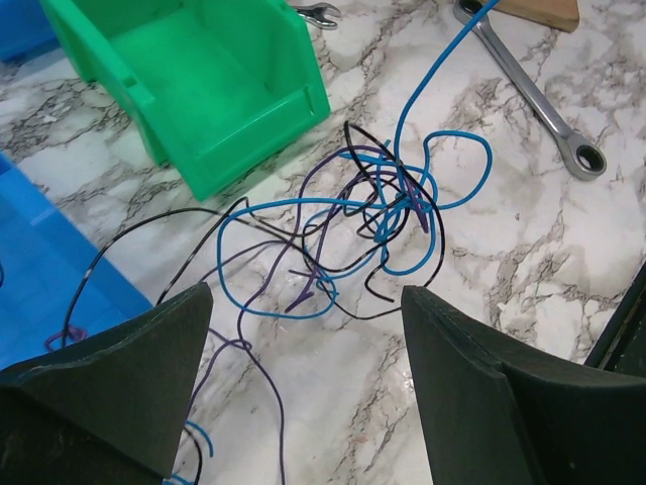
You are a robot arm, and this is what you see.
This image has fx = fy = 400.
If the wrist turned the camera away from the silver wrench at [583, 159], would it be turning left or right?
left
Between saying the green bin at [216, 80] is on the photo's right and saying it is on the photo's left, which is accurate, the first or the second?
the second
